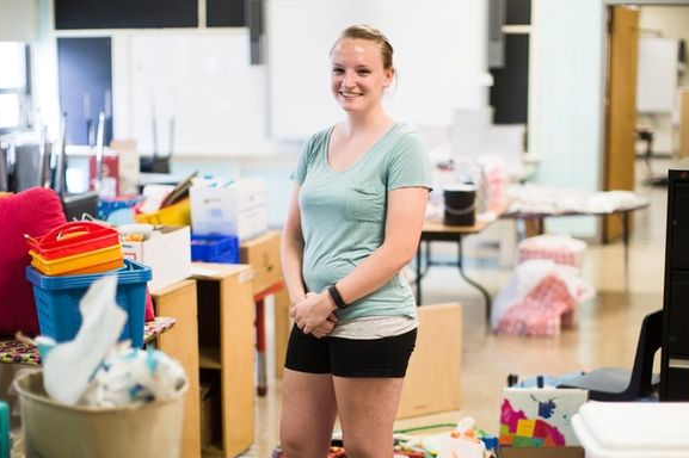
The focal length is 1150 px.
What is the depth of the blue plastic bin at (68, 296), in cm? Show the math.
Endpoints: (26, 277), (151, 277)
Physical span ≈ 32.3 cm
Apparent span = 151 - 26 = 125 px
Distance = focal length * physical span / apparent span = 1150 * 32.3 / 125 = 297.2 cm
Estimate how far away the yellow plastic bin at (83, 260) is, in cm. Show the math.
Endpoints: (30, 264), (124, 257)
Physical span ≈ 23.9 cm
Apparent span = sqrt((124 - 30)^2 + (264 - 257)^2) = 94 px
Distance = focal length * physical span / apparent span = 1150 * 23.9 / 94 = 292.4 cm
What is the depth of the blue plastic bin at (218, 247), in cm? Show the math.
Endpoints: (190, 247), (240, 249)
Physical span ≈ 19.8 cm
Apparent span = sqrt((240 - 190)^2 + (249 - 247)^2) = 50 px
Distance = focal length * physical span / apparent span = 1150 * 19.8 / 50 = 455.4 cm
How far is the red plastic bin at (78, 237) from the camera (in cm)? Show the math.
Endpoints: (29, 248), (117, 230)
Physical span ≈ 23.2 cm
Apparent span = sqrt((117 - 29)^2 + (248 - 230)^2) = 90 px
Distance = focal length * physical span / apparent span = 1150 * 23.2 / 90 = 296.4 cm
